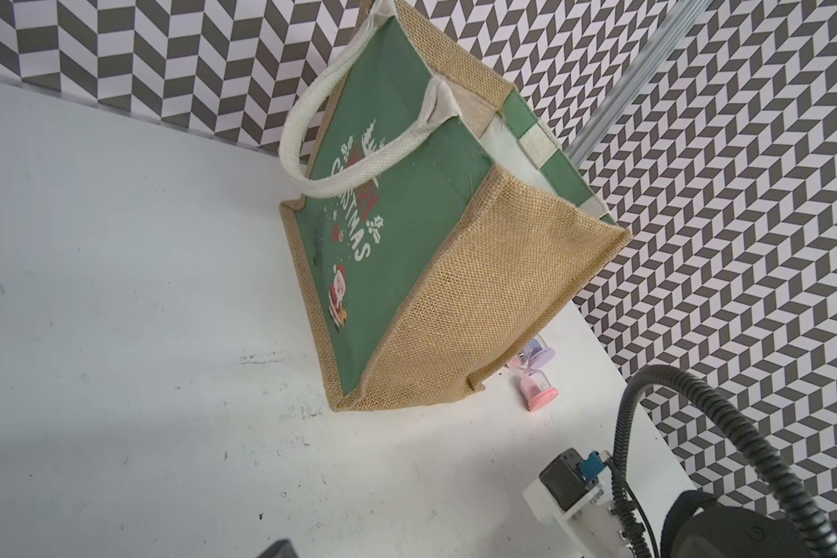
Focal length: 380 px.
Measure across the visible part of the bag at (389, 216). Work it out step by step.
Physical size ≈ 31.2 cm
Edge pixels: (304, 301), (516, 91)
Size in pixels = √((516 - 304)² + (301 - 91)²) = 298 px
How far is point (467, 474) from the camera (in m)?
0.373
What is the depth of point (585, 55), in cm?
64.2
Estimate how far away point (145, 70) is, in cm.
38.3
